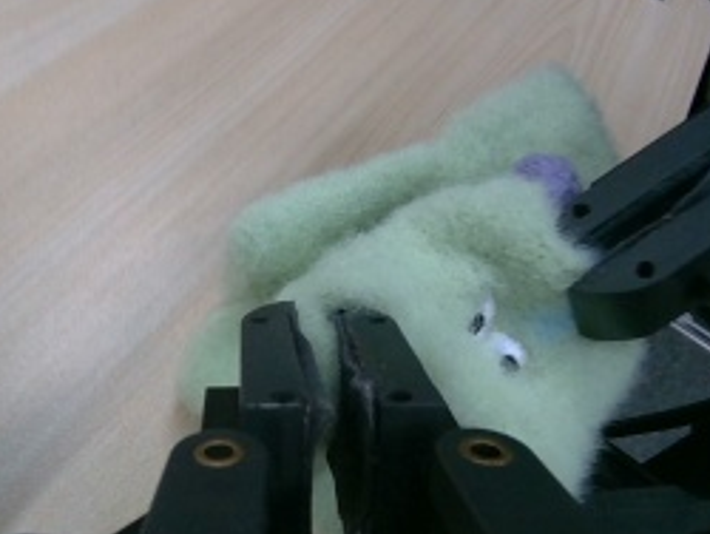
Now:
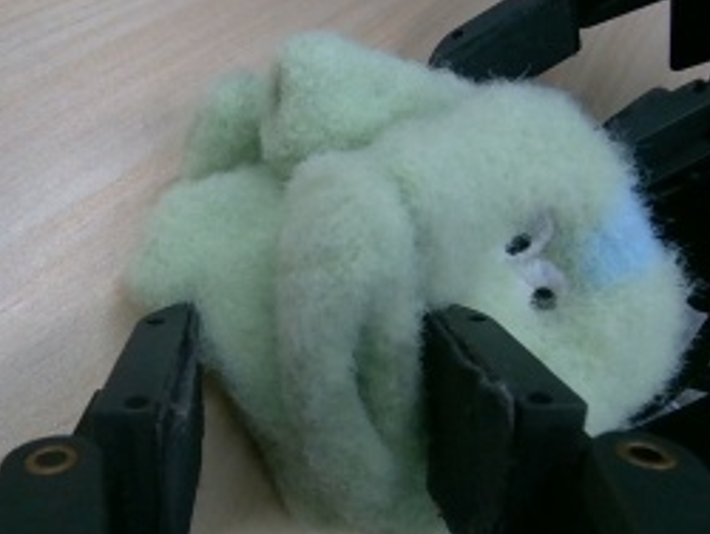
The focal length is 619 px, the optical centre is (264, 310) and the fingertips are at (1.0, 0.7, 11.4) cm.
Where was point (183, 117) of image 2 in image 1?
[212, 252]
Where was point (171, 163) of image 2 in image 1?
[211, 292]
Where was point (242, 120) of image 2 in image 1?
[242, 266]
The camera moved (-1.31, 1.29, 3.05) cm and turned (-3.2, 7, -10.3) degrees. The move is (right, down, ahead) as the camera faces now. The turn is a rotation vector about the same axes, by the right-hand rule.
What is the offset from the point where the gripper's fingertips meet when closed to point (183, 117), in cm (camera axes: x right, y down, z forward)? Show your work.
Same point in image 1: (212, 252)
Lens distortion: small
With the camera's turn undone = (212, 252) rotated by (3.2, -7, 10.3) degrees = (149, 200)
Parallax in y = 200 - 117 = 83 px
Pixels from centre = 200 - 310 = -110 px
Depth = (focal length * move down - pixels from centre * move ahead) / parallax = (619 * 1.29 - (-110) * 3.05) / 83 = (798.51 - (-335.5)) / 83 = 1134.01 / 83 = 13.7 cm
Right of the camera = (x - centre x) * depth / focal length = (183 - 264) * 13.7 / 619 = -1.8 cm
Down from the camera = (y - centre y) * depth / focal length = (117 - 310) * 13.7 / 619 = -4.3 cm
Offset = (right, down, depth) - fingertips = (-1.8, -4.3, 13.7) - (1.0, 0.7, 11.4) = (-2.8, -5.0, 2.3) cm
Is that point where the fingertips would close? no
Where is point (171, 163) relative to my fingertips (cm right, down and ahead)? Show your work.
Same point in image 1: (211, 292)
Lens distortion: small
With the camera's turn undone = (211, 292) rotated by (3.2, -7, 10.3) degrees = (141, 241)
Parallax in y = 241 - 163 = 78 px
Pixels from centre = 241 - 310 = -69 px
Depth = (focal length * move down - pixels from centre * move ahead) / parallax = (619 * 1.29 - (-69) * 3.05) / 78 = (798.51 - (-210.45)) / 78 = 1008.96 / 78 = 12.9 cm
Right of the camera = (x - centre x) * depth / focal length = (171 - 264) * 12.9 / 619 = -1.9 cm
Down from the camera = (y - centre y) * depth / focal length = (163 - 310) * 12.9 / 619 = -3.1 cm
Offset = (right, down, depth) - fingertips = (-1.9, -3.1, 12.9) - (1.0, 0.7, 11.4) = (-2.9, -3.8, 1.5) cm
Is that point where the fingertips would close? no
